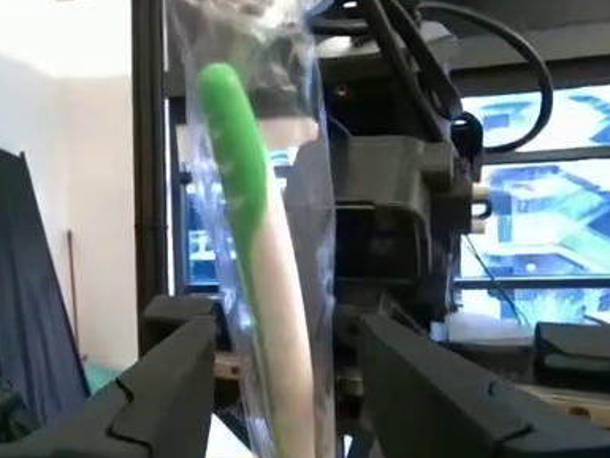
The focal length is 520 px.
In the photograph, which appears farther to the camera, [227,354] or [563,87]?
[563,87]

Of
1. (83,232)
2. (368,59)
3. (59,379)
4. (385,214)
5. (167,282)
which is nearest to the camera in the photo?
(385,214)

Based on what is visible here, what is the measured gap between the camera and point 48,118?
329.7 cm

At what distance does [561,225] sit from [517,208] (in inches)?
11.52

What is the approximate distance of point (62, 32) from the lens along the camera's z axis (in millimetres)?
3448

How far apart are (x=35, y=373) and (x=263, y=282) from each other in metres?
3.10

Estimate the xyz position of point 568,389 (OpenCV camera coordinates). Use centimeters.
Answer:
(8.4, 5.2, 17.3)

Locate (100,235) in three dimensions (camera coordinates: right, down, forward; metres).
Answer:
(-1.417, 0.043, 3.412)

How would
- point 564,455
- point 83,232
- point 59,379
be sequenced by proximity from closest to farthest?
point 564,455 → point 59,379 → point 83,232

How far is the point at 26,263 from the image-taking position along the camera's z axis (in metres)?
2.76

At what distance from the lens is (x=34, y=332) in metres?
2.74

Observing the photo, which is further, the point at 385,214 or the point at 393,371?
the point at 385,214

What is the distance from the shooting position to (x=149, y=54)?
2.203 feet

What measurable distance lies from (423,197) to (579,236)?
3774 mm

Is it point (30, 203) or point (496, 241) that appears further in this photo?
point (496, 241)

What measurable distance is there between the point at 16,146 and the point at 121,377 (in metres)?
3.46

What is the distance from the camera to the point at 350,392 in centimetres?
16.5

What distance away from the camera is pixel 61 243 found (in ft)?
11.00

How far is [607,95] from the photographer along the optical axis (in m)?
3.54

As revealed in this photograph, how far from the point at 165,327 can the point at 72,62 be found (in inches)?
148.36

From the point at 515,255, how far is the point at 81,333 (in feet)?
9.79

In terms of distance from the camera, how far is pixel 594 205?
11.609 ft

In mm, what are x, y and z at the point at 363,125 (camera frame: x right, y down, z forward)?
(23, -42, 217)
